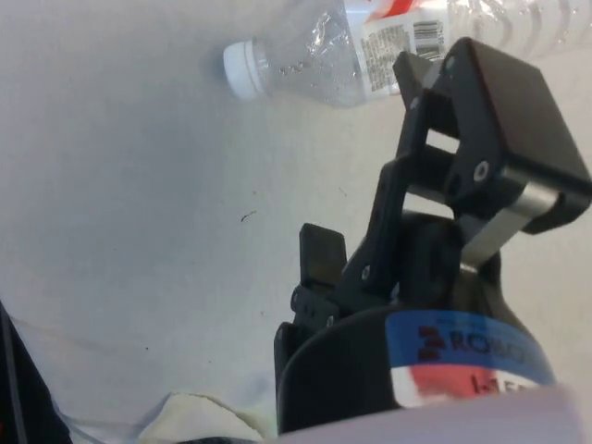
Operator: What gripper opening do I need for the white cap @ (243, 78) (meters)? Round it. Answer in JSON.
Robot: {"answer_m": 0.02}
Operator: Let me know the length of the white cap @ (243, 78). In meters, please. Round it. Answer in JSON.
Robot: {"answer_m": 0.03}
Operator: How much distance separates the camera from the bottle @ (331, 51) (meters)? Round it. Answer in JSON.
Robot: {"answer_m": 0.29}
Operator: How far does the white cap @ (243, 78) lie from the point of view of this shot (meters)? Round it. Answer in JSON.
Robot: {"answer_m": 0.32}
